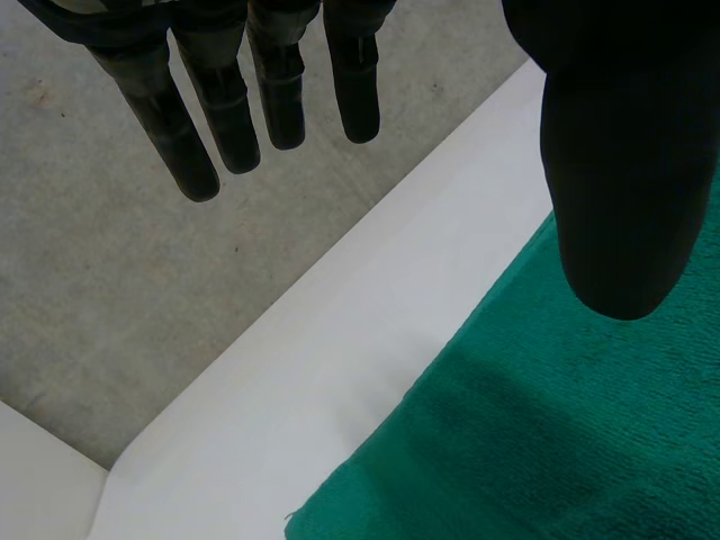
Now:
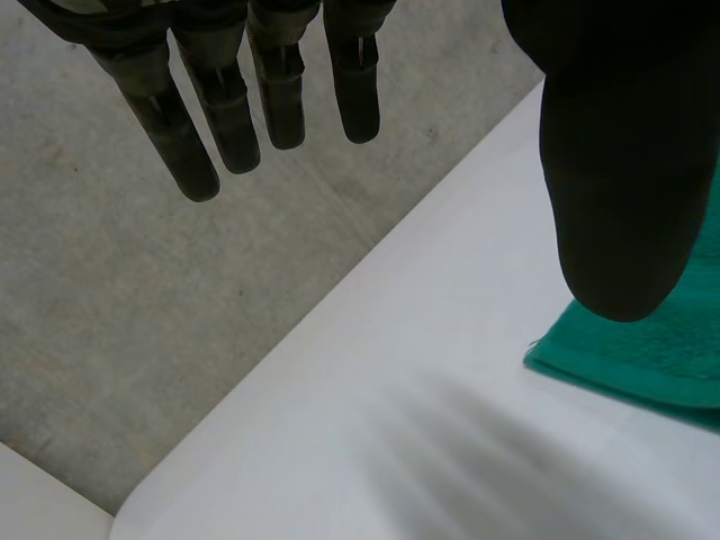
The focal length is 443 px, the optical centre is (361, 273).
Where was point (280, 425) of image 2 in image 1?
[275, 379]
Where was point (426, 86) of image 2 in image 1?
[432, 37]
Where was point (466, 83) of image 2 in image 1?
[473, 36]
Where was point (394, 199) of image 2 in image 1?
[395, 157]
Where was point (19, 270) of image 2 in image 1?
[6, 219]
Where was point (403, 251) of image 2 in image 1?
[404, 208]
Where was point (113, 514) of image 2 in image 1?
[107, 468]
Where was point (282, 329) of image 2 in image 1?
[279, 287]
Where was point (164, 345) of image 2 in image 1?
[158, 301]
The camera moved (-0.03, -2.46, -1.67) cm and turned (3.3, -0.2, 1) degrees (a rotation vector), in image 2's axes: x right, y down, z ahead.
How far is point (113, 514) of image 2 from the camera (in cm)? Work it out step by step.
Match in image 1: (107, 468)
Lens distortion: small
Corrected for the turn = (107, 468) rotated by (-3.3, 0.2, -1) degrees = (106, 503)
Disparity in y = 503 - 514 = -11 px
Pixels from centre = 503 - 273 = 230 px
Depth = (focal length * move down - pixels from centre * move ahead) / disparity = (443 * (-2.46) - 230 * (-1.67)) / (-11) = (-1089.78 - (-384.1)) / (-11) = -705.68 / (-11) = 64.2 cm
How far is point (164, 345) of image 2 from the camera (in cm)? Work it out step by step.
Match in image 1: (158, 301)
Lens distortion: small
Corrected for the turn = (158, 301) rotated by (-3.3, 0.2, -1) degrees = (159, 330)
Disparity in y = 330 - 345 = -15 px
Pixels from centre = 330 - 273 = 57 px
Depth = (focal length * move down - pixels from centre * move ahead) / disparity = (443 * (-2.46) - 57 * (-1.67)) / (-15) = (-1089.78 - (-95.19)) / (-15) = -994.59 / (-15) = 66.3 cm
